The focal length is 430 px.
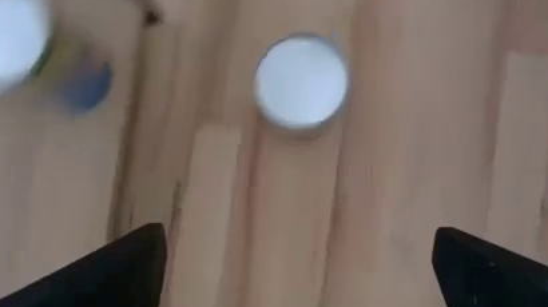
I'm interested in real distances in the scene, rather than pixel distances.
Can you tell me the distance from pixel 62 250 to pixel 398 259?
293 millimetres

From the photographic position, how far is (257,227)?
394mm

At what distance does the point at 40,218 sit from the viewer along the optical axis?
361 mm

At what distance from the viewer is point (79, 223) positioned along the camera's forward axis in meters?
0.359

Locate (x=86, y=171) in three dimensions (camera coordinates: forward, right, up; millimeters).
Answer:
(364, -159, -16)

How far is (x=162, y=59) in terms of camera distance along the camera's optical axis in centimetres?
41.4

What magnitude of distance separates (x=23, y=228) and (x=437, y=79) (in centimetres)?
38.8

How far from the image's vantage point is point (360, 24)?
40.9 centimetres

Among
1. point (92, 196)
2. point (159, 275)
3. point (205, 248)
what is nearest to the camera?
point (159, 275)

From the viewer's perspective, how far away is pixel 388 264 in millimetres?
386

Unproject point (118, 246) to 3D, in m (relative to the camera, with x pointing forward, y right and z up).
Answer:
(0.089, -0.033, -0.019)

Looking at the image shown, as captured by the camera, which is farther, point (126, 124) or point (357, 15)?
point (357, 15)

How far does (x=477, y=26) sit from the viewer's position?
404 mm

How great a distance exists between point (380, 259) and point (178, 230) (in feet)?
0.611

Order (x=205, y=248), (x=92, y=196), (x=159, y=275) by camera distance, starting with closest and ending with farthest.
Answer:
(x=159, y=275), (x=92, y=196), (x=205, y=248)

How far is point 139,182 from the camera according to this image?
404 mm

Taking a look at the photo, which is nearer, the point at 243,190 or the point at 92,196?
the point at 92,196

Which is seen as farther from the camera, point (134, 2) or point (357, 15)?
point (357, 15)

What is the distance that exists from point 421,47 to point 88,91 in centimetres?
29.3

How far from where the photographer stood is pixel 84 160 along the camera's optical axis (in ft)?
1.197

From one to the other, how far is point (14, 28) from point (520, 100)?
408 mm

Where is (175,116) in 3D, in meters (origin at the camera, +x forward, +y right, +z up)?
(0.408, -0.092, 0.034)

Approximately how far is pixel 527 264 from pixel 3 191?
0.399 m
